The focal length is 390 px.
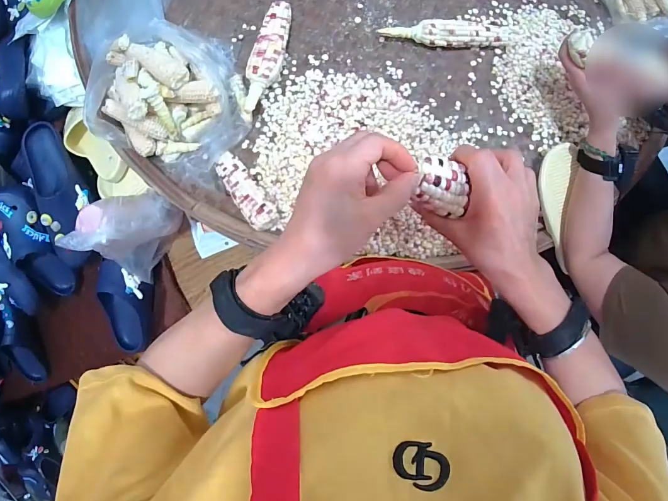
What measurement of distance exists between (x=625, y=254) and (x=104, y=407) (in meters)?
0.688

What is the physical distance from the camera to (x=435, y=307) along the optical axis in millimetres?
351

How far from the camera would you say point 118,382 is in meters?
0.246

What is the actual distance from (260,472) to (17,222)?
2.334 feet

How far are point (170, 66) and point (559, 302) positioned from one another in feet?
1.876

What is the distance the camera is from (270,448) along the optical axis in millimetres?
163

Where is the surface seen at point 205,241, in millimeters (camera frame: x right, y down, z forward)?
(-233, -18, 673)

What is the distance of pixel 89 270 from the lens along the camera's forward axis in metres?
0.692

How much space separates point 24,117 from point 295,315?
2.162ft

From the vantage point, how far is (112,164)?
1.941 feet

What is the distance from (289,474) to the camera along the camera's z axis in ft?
0.492

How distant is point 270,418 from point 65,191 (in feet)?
2.001

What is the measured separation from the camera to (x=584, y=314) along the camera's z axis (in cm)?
28.3

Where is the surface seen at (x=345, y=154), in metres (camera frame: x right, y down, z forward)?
(0.007, -0.062, 0.244)

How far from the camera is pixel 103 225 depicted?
0.410m

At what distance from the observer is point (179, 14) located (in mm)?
558

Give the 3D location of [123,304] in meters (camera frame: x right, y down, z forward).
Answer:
(-0.398, 0.098, 0.649)

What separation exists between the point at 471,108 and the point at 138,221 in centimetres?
52.1
